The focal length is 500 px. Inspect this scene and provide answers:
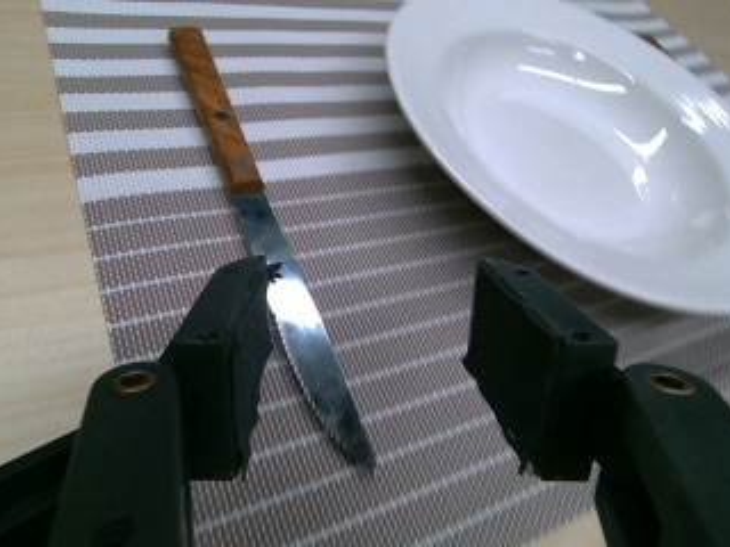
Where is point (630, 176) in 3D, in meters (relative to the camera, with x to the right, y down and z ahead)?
(0.137, -0.050, 0.266)

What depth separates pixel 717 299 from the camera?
188 mm

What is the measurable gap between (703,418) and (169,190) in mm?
172

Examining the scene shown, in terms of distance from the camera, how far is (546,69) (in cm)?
28.6

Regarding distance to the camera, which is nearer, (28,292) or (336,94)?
(28,292)

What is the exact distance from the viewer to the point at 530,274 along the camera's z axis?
0.097 meters

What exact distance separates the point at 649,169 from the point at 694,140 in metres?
0.028

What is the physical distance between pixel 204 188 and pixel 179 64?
2.96 inches

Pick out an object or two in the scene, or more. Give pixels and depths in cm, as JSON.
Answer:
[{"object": "wooden-handled knife", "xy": [270, 233], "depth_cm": 18.1}, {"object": "striped placemat", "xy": [395, 229], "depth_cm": 20.6}, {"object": "white plate", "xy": [601, 147], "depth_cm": 27.3}]

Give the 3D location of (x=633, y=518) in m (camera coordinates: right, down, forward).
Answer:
(0.035, 0.033, 0.068)

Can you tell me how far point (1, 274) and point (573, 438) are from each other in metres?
0.162

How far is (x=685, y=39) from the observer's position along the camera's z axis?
41.9cm

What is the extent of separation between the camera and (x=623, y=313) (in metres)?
0.220

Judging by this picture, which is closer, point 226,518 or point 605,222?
point 226,518

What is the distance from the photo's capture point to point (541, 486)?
0.539 ft

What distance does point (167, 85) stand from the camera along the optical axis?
21.2 centimetres

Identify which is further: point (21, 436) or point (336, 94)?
point (336, 94)

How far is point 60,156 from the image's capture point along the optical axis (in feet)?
0.576
